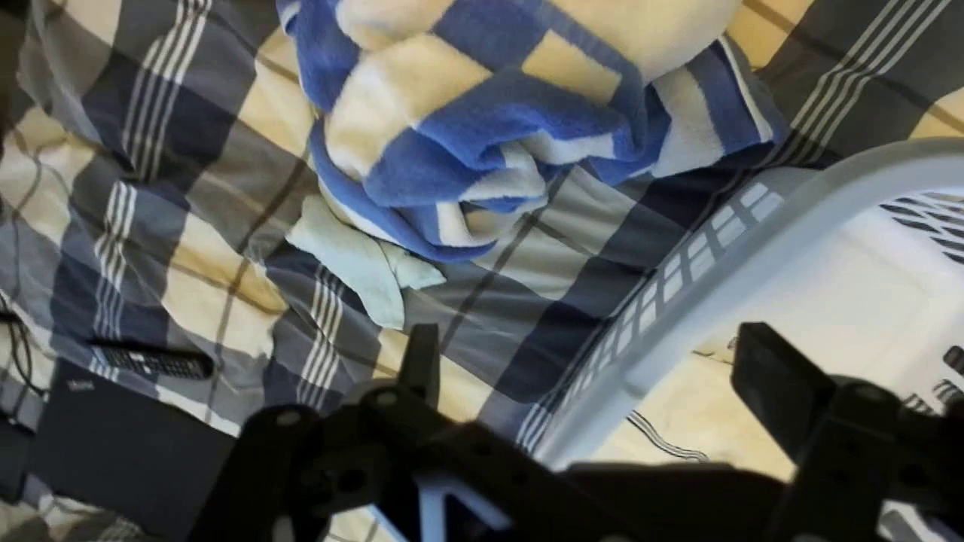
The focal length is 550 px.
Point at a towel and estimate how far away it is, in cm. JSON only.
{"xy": [477, 92], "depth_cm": 38.3}
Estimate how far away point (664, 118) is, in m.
0.45
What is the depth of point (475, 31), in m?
0.40
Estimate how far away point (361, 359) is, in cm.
69.0
